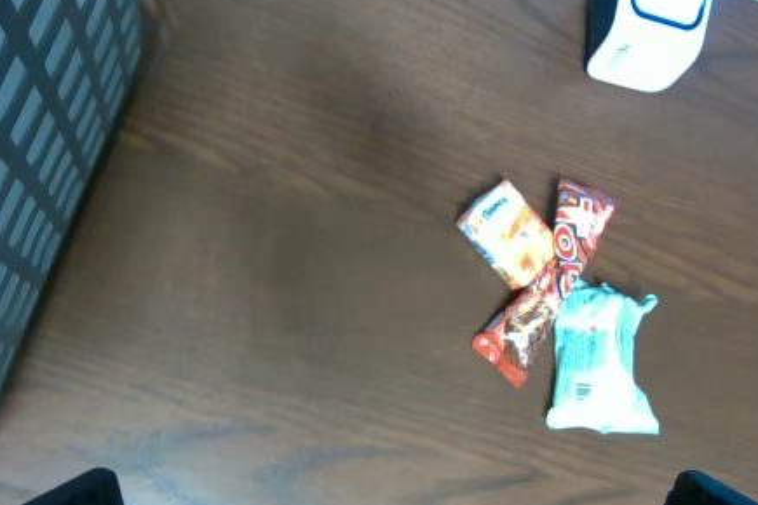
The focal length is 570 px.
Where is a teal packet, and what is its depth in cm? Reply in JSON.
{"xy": [600, 403], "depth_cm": 45.6}
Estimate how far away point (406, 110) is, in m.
0.48
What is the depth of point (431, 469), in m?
0.43
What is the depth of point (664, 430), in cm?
48.1
